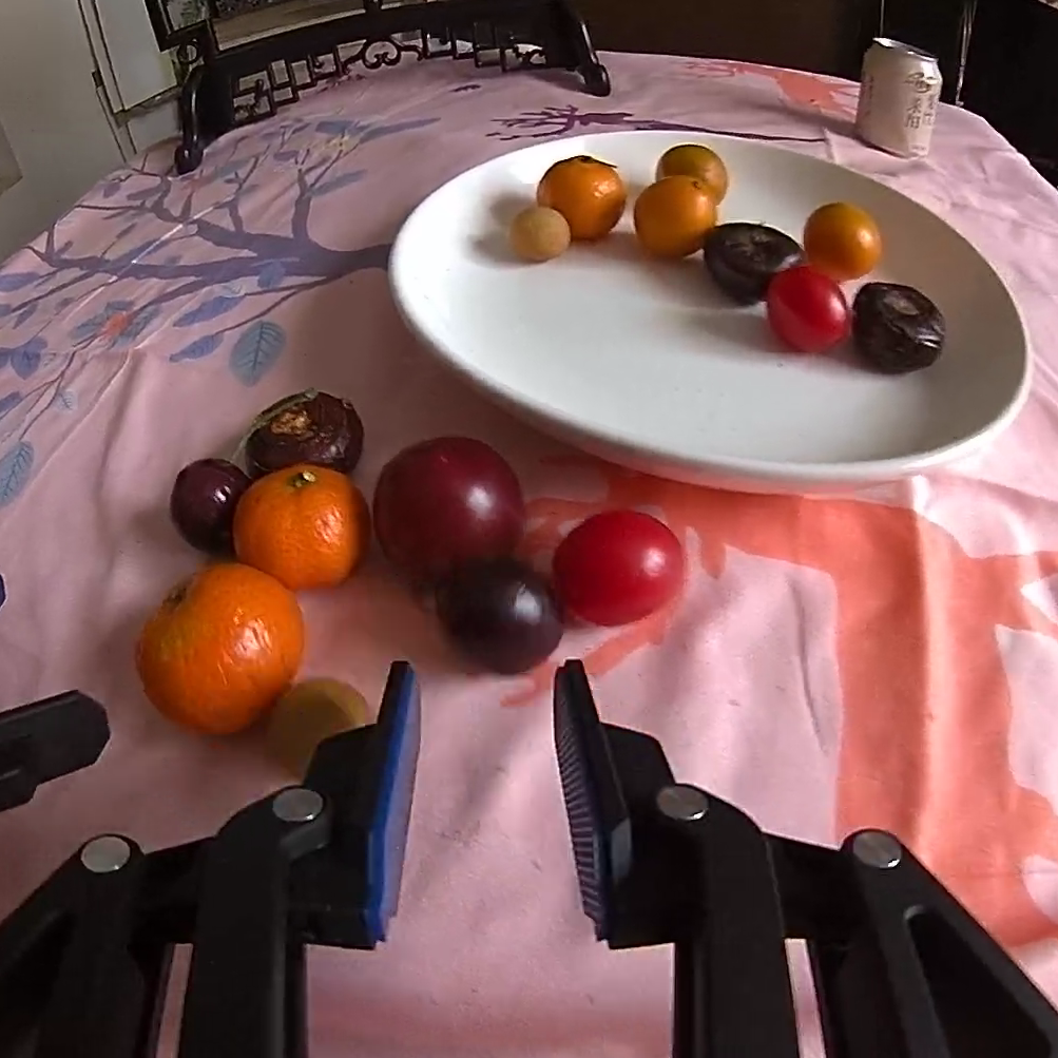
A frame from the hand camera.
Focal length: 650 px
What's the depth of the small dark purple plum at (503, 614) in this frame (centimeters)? Roughly 14.5 centimeters.
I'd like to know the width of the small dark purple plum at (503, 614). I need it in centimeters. Roughly 2.6 centimeters.
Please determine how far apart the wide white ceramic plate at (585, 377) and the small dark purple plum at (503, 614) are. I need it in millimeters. Roughly 104 millimeters.
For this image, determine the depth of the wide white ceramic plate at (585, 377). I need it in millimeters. Roughly 216 millimeters.
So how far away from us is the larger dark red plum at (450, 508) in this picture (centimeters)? Roughly 15.8 centimeters.
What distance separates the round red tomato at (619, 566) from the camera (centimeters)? Roughly 15.2 centimeters.
